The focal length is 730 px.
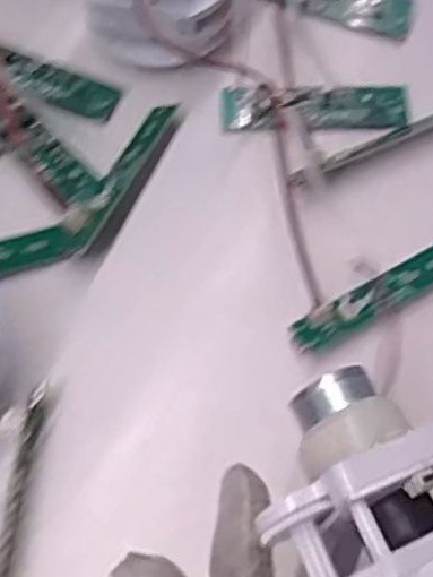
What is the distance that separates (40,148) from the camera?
323 mm

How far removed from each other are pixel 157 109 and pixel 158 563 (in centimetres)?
20.6

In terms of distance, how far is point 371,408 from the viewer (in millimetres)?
194

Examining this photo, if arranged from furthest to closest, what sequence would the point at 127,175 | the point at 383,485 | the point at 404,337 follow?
1. the point at 127,175
2. the point at 404,337
3. the point at 383,485

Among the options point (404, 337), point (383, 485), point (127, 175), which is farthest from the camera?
point (127, 175)

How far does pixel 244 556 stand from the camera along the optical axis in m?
0.194

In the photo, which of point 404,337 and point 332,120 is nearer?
point 404,337

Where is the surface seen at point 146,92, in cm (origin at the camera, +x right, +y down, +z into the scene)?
(-3.3, -9.1, 33.4)

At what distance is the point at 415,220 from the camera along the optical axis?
30.4 centimetres

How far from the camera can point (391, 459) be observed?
0.179 metres

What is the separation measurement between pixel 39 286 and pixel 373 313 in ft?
0.433

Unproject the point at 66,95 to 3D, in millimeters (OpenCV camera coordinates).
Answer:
(-69, -89, 333)

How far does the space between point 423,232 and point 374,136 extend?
0.174 ft

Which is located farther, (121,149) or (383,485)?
(121,149)

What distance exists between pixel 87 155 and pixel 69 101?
2.9 centimetres

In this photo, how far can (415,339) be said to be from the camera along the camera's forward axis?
11.06 inches

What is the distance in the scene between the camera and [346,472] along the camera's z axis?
0.577ft

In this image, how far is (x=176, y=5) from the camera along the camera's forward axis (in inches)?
12.26

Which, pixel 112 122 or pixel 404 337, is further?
pixel 112 122

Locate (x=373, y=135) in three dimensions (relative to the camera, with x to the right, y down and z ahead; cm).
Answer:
(7.2, -7.0, 32.5)

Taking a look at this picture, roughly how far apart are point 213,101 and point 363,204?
0.086 m

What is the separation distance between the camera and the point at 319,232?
294mm
